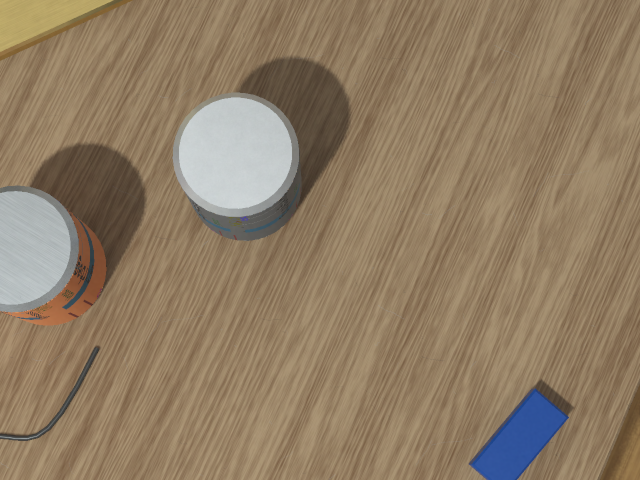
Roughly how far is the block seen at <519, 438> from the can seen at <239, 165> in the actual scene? roughly 0.25 m
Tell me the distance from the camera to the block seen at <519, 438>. roughly 0.85 m
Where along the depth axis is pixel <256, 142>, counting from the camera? roughly 0.78 m
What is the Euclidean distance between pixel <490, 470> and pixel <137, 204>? roughly 0.29 m
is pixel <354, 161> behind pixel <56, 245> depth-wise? yes
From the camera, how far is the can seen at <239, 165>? roughly 0.78 m
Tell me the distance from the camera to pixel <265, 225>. roughly 0.83 m
